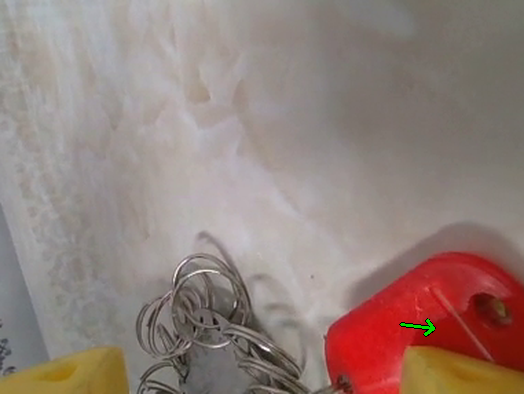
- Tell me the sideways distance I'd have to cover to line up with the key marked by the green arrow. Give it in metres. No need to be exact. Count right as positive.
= +0.03
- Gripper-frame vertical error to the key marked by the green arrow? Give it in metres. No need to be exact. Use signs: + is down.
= -0.01
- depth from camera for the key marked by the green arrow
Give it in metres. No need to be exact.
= 0.09
